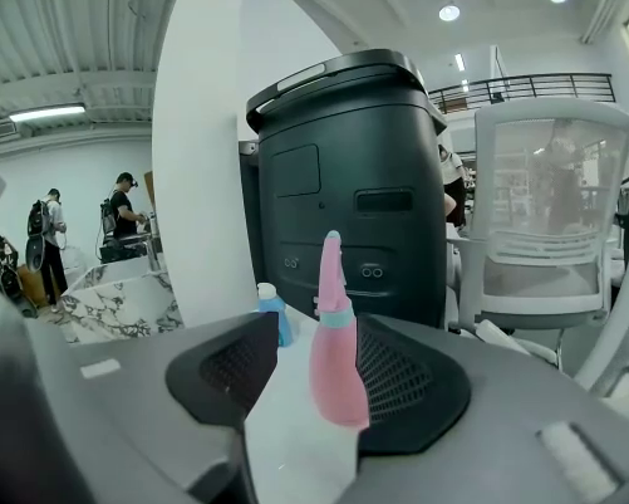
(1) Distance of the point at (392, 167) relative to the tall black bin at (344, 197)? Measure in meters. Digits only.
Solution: 0.124
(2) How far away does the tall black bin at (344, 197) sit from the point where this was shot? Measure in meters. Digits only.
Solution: 0.412
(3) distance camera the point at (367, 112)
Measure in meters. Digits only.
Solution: 0.336
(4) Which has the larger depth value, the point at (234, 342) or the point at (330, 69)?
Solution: point at (330, 69)
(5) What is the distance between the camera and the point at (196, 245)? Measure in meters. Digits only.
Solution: 0.460
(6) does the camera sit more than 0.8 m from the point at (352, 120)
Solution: no
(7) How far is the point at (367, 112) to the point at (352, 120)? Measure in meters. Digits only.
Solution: 0.038
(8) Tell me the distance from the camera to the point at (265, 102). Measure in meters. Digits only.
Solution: 0.380
